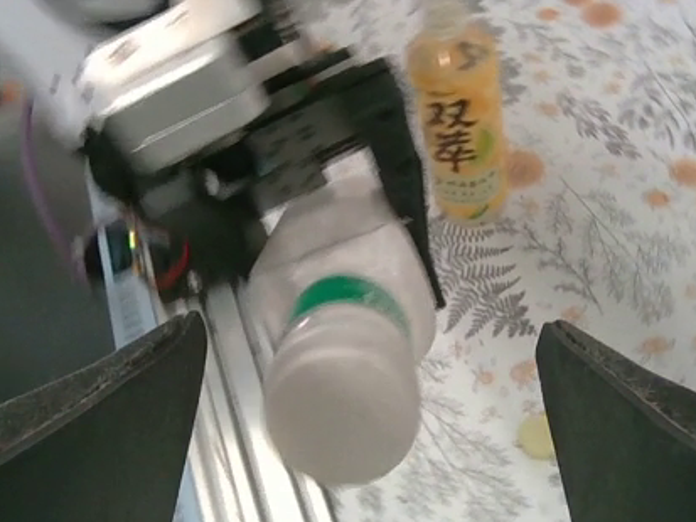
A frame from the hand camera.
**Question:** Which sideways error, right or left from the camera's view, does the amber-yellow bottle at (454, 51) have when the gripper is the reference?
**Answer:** right

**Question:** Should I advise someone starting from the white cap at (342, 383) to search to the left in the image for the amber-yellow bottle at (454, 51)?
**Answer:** no

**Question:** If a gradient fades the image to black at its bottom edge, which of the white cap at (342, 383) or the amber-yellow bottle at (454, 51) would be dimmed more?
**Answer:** the white cap

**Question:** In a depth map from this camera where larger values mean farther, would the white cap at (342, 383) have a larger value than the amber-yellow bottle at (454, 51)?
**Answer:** no

